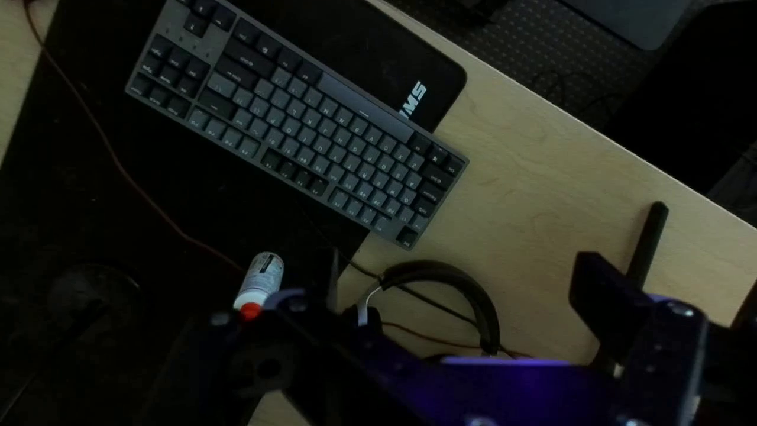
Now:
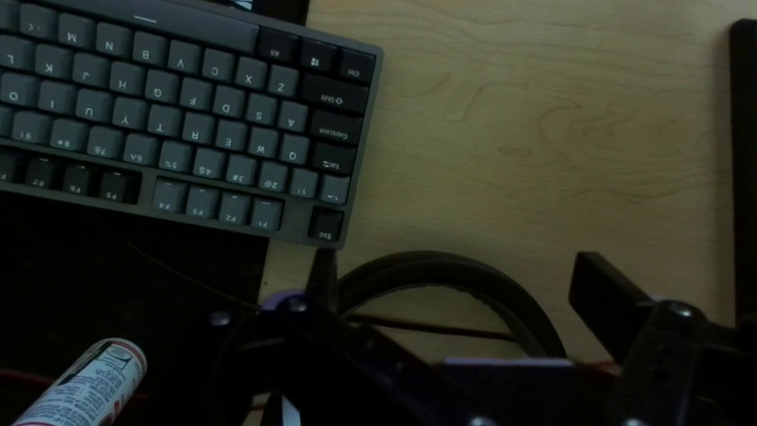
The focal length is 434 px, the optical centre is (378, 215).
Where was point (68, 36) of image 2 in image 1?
[324, 110]
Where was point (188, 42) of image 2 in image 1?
[378, 129]
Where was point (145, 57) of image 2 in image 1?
[356, 130]
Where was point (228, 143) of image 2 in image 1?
[378, 184]
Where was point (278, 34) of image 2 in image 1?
[423, 138]
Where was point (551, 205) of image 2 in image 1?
[523, 261]
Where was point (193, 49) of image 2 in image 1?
[379, 134]
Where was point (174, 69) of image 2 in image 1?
[367, 140]
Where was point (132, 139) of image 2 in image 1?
[334, 168]
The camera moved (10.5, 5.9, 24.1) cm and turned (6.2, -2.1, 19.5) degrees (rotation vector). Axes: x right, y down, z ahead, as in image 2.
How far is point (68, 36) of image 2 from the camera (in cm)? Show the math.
Same point in image 1: (324, 110)
Lens distortion: small
Corrected for the turn = (324, 110) rotated by (-6.2, 2.1, -19.5) degrees = (317, 179)
Disparity in x = 317 - 68 = 249 px
Pixels from centre = 317 - 378 = -61 px
Depth = (focal length * move right - pixels from centre * move ahead) / disparity = (434 * 10.5 - (-61) * 24.1) / 249 = (4557 - (-1470.1)) / 249 = 6027.1 / 249 = 24.2 cm
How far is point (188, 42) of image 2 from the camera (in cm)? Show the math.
Same point in image 1: (378, 129)
Lens distortion: small
Corrected for the turn = (378, 129) rotated by (-6.2, 2.1, -19.5) degrees = (373, 178)
Disparity in x = 373 - 188 = 185 px
Pixels from centre = 373 - 378 = -5 px
Depth = (focal length * move right - pixels from centre * move ahead) / disparity = (434 * 10.5 - (-5) * 24.1) / 185 = (4557 - (-120.5)) / 185 = 4677.5 / 185 = 25.3 cm
